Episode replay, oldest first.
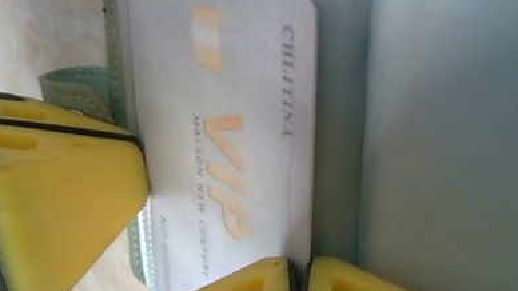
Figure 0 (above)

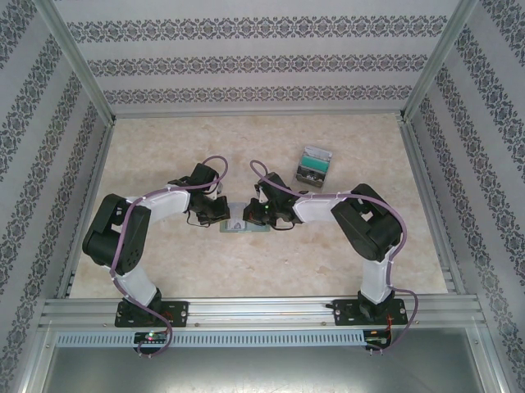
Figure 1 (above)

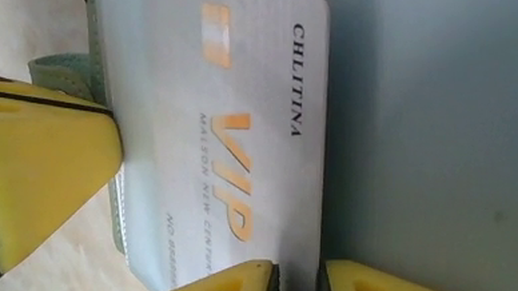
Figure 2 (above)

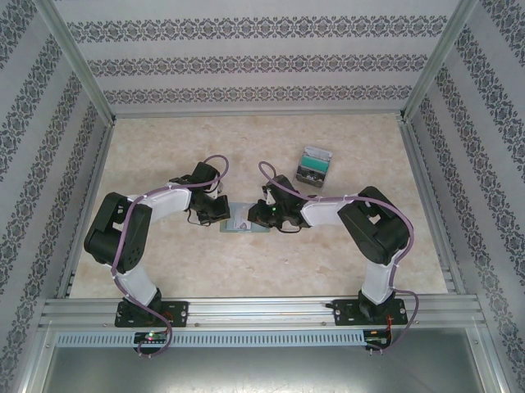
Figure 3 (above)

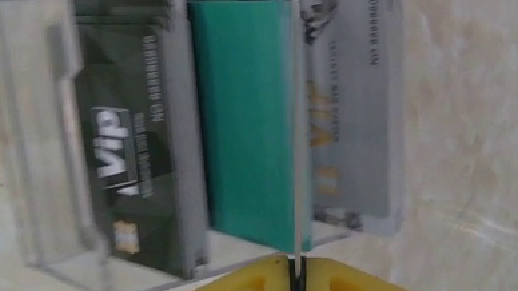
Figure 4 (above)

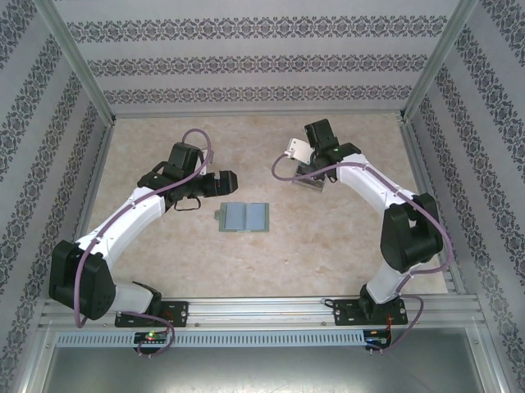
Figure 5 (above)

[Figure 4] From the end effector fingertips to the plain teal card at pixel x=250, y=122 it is nine centimetres.
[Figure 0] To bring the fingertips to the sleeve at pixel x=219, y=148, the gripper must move two centimetres left, two centimetres up and two centimetres forward.
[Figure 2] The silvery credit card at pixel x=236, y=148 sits three centimetres from the gripper's fingertips.
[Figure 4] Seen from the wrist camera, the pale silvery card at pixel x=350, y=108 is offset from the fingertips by two centimetres right.
